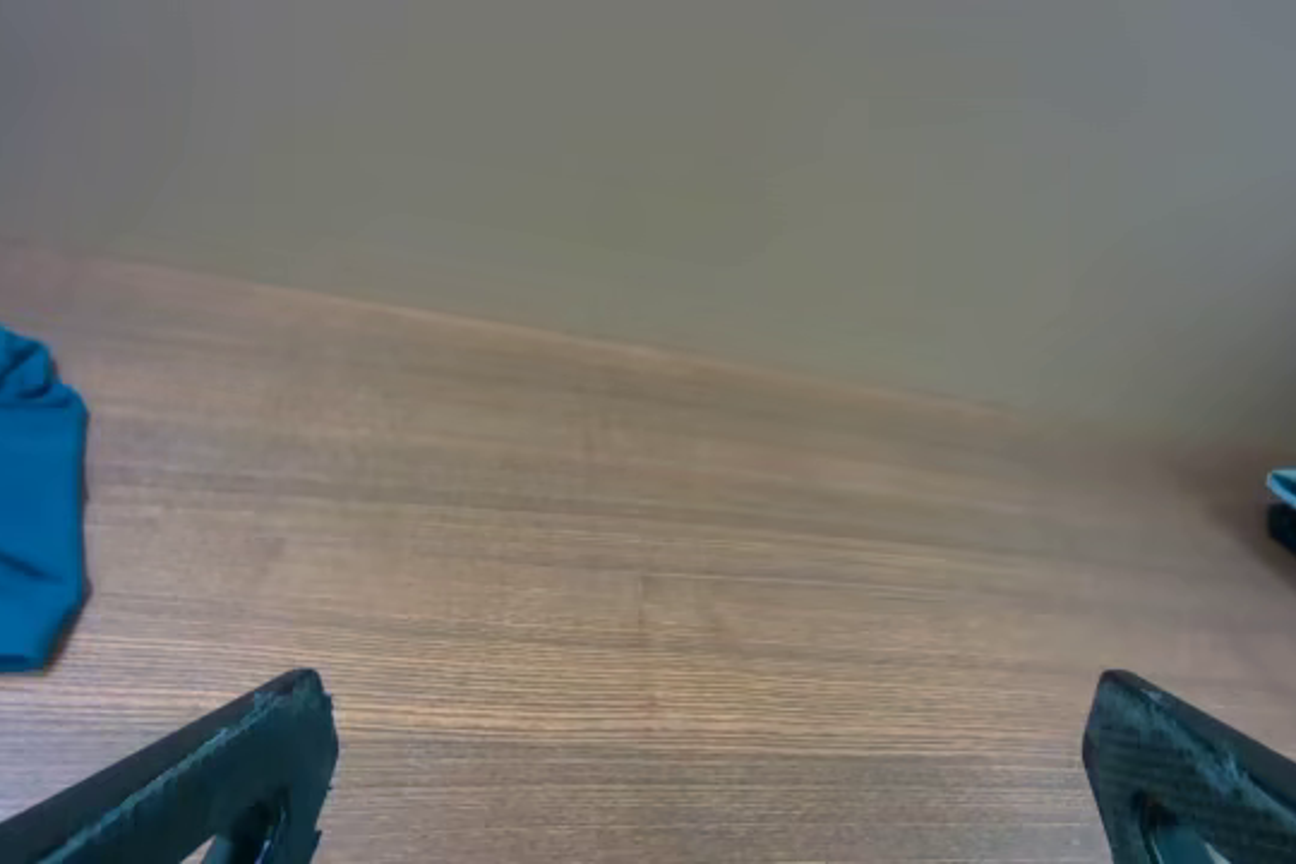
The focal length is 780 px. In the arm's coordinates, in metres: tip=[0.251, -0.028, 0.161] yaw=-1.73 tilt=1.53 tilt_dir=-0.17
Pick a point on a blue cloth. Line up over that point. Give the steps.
Blue cloth: at (13, 411)
Where the gripper would land: below the picture
Error right in the picture ≈ -0.294 m
Error up in the picture ≈ 0.253 m
Picture right, in the arm's axes = (cos(yaw), sin(yaw)) = (cos(-1.73), sin(-1.73)) = (-0.159, -0.987)
Picture up, in the arm's axes = (-sin(yaw), cos(yaw)) = (0.987, -0.159)
Move = error right * picture right + error up * picture up = -0.294 * (-0.159, -0.987) + 0.253 * (0.987, -0.159) = (0.296, 0.250) m
New position = tip + move = (0.251, -0.028) + (0.296, 0.250) = (0.547, 0.222) m
Length of the move = sqrt(0.296^2 + 0.250^2) = 0.387 m
Already lined up (within 0.02 m)? 0.387 >= 0.02, so no
